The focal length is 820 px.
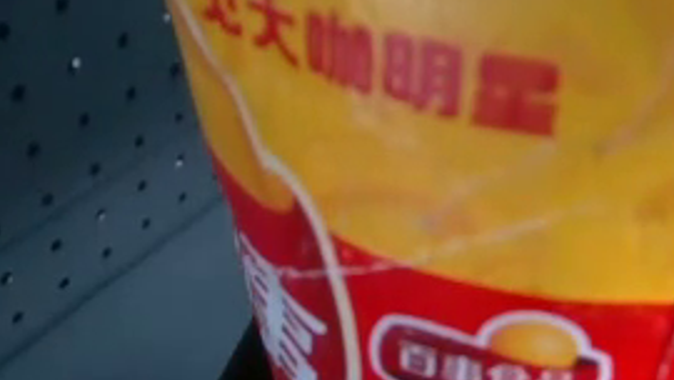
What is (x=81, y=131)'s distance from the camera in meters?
0.347

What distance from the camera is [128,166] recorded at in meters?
0.377

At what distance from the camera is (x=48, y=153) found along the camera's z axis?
33.8 cm

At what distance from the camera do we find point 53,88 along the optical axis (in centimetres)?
32.7

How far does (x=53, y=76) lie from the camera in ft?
1.065

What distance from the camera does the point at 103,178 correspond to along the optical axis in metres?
0.367

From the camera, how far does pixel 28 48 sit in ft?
1.024

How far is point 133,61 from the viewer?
0.355m

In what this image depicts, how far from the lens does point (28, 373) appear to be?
0.356 metres
